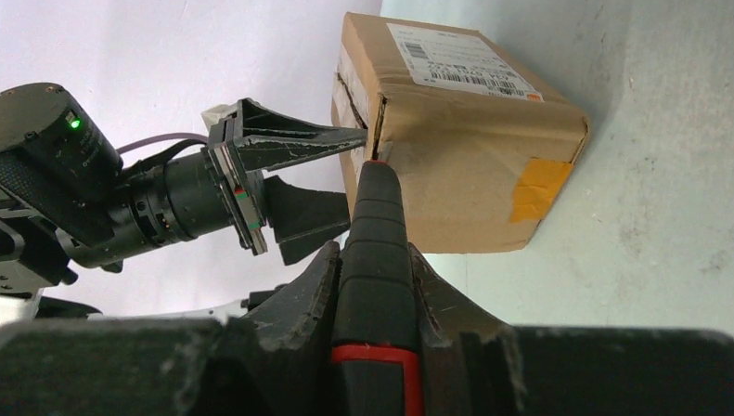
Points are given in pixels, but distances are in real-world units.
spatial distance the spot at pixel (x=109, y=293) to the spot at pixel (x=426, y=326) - 778 mm.
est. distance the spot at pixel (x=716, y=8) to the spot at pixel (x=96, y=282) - 834 mm.
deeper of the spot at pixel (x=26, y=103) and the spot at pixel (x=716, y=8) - The spot at pixel (x=26, y=103).
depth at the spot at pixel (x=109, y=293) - 695 mm.
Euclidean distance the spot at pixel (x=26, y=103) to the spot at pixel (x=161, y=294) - 570 mm.
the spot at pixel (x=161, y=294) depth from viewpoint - 720 mm.
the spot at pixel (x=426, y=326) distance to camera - 79 mm.
